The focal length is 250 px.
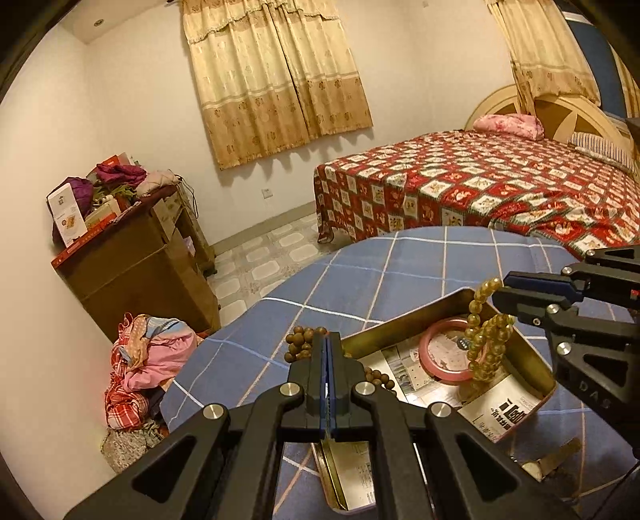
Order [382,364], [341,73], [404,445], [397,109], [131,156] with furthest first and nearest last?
1. [397,109]
2. [341,73]
3. [131,156]
4. [382,364]
5. [404,445]

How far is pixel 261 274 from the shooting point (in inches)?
65.91

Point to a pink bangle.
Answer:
[449,352]

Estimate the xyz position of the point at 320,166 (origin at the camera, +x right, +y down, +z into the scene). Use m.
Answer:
(-0.011, -0.614, 1.294)

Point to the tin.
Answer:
(545, 394)

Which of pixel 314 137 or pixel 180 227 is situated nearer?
pixel 180 227

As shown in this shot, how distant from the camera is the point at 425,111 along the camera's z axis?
2249 millimetres

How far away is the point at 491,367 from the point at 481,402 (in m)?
0.04

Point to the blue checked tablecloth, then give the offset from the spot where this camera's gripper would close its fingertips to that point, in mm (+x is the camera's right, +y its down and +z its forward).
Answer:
(401, 275), offset (114, -35, 213)

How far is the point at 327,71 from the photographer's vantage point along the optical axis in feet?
5.39

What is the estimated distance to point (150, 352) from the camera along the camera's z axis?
2.630 ft

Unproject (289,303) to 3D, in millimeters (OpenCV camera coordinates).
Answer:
(-47, 40, 345)

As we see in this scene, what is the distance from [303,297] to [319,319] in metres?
0.05

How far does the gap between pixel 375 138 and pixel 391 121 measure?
299 mm

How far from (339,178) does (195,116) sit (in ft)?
4.75

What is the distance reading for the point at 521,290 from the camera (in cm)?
10.9

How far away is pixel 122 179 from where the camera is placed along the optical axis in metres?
0.93

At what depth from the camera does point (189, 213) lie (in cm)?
158.9

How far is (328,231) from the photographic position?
1658 mm

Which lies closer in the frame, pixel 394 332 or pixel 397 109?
pixel 394 332
